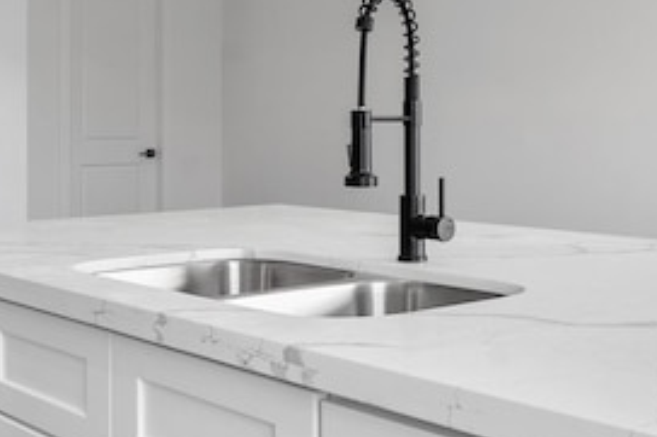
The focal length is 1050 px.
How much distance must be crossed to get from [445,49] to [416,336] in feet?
17.5

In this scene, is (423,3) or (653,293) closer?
(653,293)

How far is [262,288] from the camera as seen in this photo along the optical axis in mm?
2054

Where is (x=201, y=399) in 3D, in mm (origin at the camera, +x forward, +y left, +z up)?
(1282, 147, -212)

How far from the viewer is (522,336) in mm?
1139

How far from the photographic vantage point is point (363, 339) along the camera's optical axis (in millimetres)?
1127

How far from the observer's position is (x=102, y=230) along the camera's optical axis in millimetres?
2351

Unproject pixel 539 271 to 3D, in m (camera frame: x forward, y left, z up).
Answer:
(1.63, -0.33, -0.08)

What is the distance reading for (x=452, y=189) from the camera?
6.34 m

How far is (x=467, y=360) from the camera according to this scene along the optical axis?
1022 millimetres

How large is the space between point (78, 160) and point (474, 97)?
3.20m

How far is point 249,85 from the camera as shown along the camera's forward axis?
8.05 metres

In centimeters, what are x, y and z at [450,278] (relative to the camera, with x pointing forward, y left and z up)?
(165, -19, -9)

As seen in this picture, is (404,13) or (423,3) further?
(423,3)

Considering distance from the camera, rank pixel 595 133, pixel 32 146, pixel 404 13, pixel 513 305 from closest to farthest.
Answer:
1. pixel 513 305
2. pixel 404 13
3. pixel 595 133
4. pixel 32 146

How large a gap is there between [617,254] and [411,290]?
0.38 meters

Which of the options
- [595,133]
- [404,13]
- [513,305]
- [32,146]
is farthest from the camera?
[32,146]

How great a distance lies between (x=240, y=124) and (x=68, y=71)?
1315 mm

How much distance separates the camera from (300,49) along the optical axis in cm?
747

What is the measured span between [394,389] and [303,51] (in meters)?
6.62

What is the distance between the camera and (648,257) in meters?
1.78

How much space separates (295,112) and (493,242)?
5631mm

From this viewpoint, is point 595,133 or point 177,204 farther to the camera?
point 177,204
